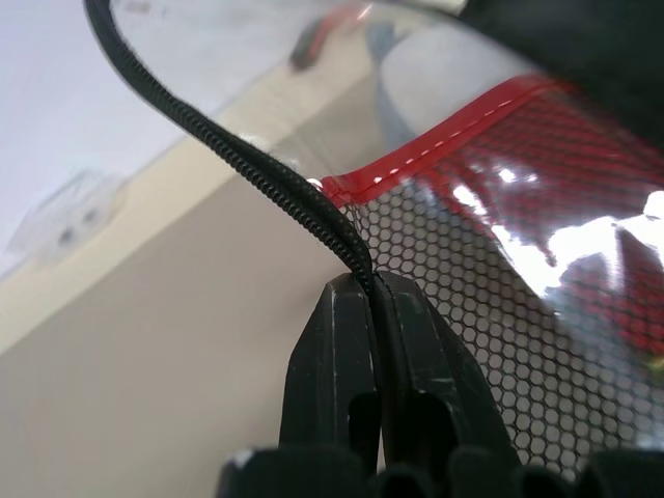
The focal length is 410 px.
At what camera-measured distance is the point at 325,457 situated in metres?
0.052

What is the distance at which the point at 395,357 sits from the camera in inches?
2.57

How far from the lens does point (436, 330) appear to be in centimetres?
7.0

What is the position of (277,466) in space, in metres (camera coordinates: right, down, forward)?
(-0.007, 0.027, 0.050)

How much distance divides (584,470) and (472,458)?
0.015 metres

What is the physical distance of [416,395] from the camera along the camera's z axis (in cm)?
6.0

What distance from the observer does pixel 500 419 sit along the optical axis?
0.060m

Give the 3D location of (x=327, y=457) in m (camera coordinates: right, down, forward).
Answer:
(-0.001, 0.026, 0.052)

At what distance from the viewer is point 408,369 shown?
6.3cm

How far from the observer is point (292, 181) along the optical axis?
0.278ft

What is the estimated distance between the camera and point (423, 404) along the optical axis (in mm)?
60

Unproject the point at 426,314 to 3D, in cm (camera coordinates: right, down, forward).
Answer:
(1.7, 1.1, 7.3)

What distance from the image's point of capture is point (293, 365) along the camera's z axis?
0.067 meters
